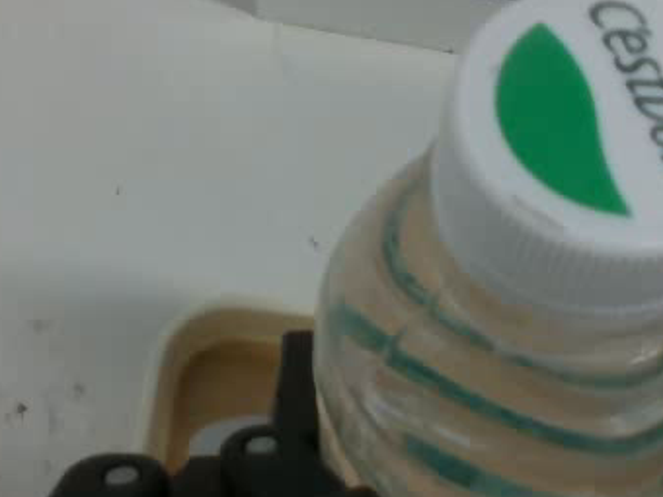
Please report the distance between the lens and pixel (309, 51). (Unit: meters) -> 0.354 m.
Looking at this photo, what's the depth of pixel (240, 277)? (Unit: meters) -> 0.331 m.
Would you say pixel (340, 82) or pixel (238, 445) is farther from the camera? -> Pixel (340, 82).
